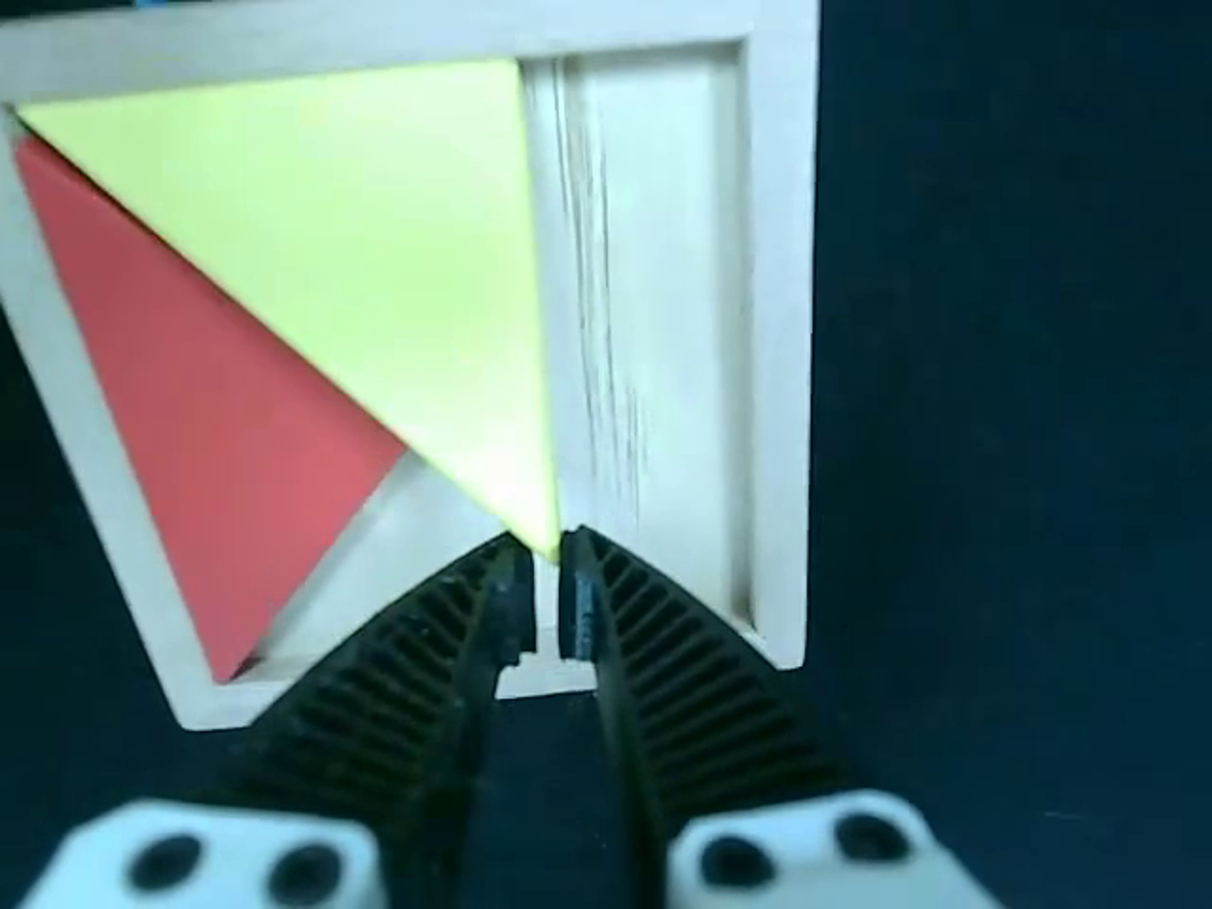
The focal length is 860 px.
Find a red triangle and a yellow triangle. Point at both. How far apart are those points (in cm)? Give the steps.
Red triangle: pixel (254, 459), depth ≈ 15.2 cm
Yellow triangle: pixel (355, 203), depth ≈ 13.2 cm
Difference in the image plane ≈ 4.6 cm
Depth difference = 15.2 − 13.2 = 2.0 cm
Distance = √(difference in the image plane² + depth difference²) = √(4.6² + 2.0²) = 5.0 cm
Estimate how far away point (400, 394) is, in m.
0.137
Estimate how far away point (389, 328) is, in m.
0.136
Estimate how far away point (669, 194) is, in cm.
14.6
